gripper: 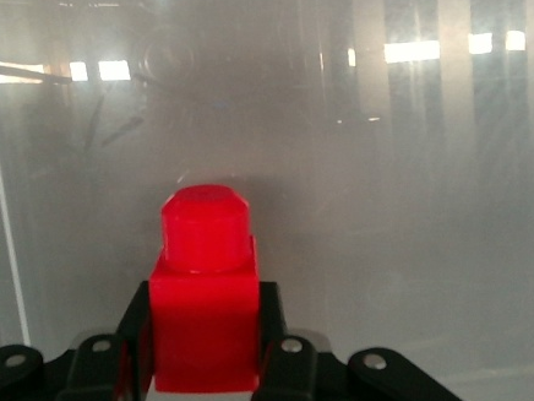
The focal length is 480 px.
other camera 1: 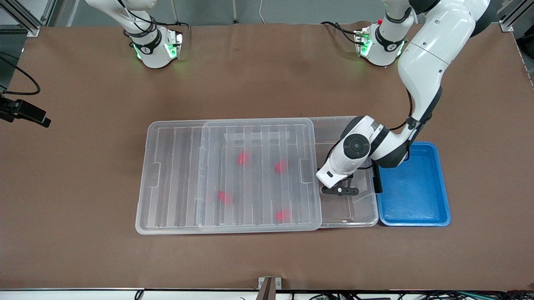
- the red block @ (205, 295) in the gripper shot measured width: 3.1 centimetres.
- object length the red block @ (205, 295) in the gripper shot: 5.9 centimetres.
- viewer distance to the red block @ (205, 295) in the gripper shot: 13.2 centimetres.
